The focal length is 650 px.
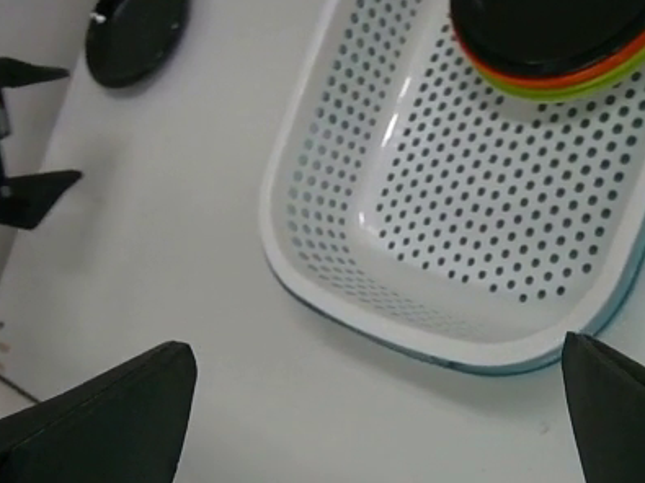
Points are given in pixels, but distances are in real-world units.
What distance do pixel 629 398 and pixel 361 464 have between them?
364mm

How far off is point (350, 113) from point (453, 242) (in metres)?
0.115

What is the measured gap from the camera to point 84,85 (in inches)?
29.32

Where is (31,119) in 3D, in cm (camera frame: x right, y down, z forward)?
(-33.5, -14.0, 79.7)

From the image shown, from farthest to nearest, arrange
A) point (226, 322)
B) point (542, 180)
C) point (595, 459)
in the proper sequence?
point (226, 322) > point (542, 180) > point (595, 459)

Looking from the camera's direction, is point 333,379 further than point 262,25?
No

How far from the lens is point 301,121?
1.395ft

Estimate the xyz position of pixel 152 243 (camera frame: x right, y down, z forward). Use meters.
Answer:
(-0.155, 0.003, 0.618)

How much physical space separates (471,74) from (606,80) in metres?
0.109

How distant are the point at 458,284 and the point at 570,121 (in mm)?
127

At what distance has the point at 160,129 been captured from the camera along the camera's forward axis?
2.132 ft

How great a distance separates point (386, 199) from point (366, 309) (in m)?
0.118

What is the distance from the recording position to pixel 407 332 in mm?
341

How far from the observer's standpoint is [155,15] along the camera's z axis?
68.6cm

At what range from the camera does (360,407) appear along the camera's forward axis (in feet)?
1.478

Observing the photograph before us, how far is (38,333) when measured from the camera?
69.1 centimetres

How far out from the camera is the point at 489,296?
1.319 ft

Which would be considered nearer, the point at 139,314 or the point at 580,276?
the point at 580,276

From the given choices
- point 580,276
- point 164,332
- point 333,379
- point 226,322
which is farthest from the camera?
point 164,332

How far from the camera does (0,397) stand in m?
0.708

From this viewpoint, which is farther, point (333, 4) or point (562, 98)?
point (333, 4)

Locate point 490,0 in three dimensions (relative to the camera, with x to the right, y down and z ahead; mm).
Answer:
(107, -153, 405)

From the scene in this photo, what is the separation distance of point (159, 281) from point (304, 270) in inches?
9.77
